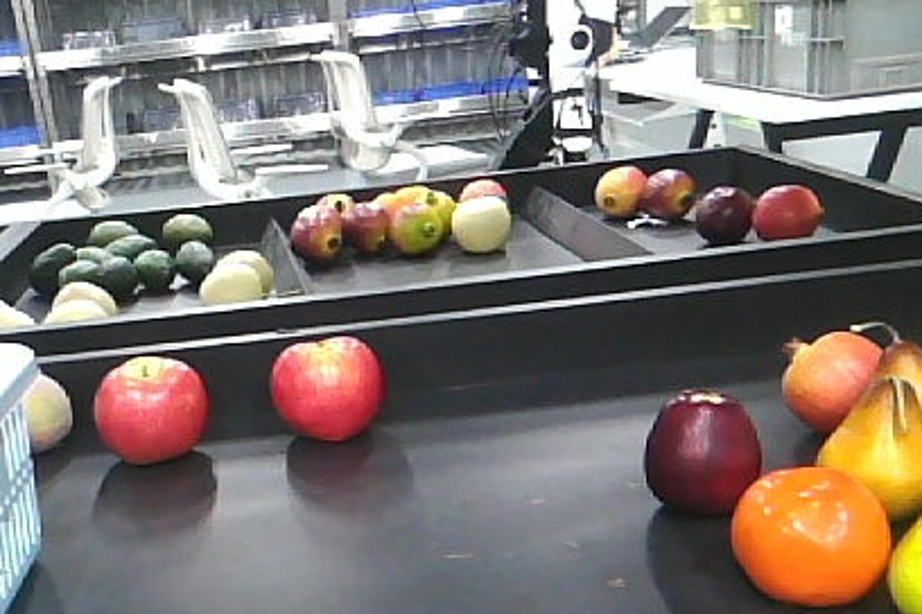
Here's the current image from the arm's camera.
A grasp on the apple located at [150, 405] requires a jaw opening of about 4 in.
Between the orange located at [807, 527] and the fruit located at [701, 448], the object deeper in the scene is the fruit.
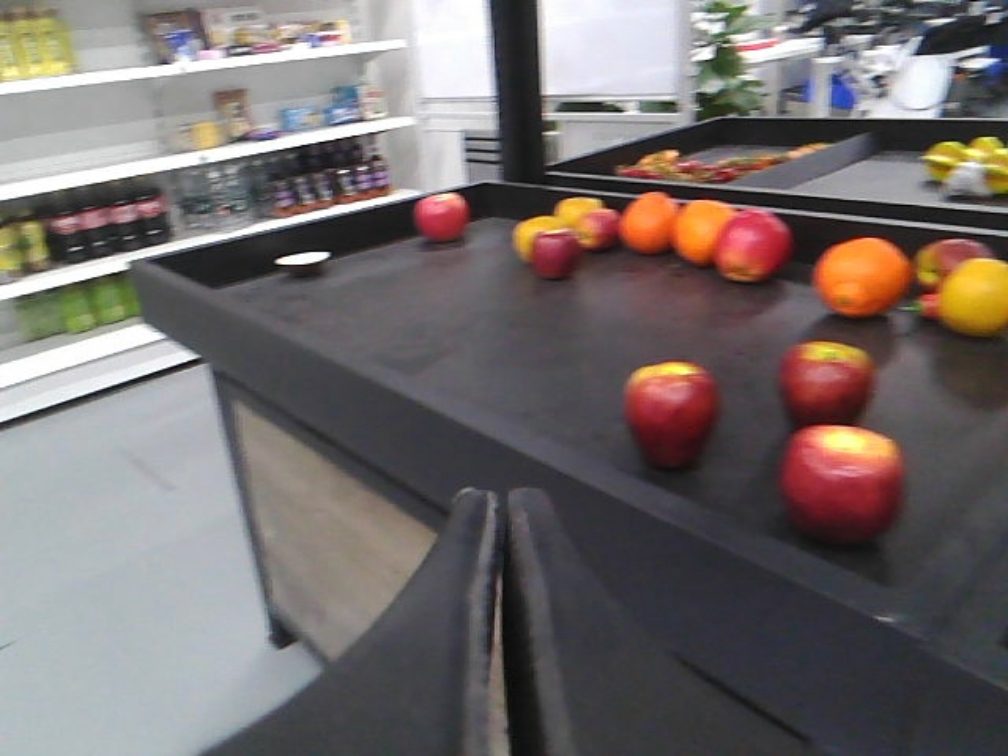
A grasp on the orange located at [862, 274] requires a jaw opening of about 4 in.
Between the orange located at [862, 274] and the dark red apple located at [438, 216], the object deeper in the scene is the dark red apple.
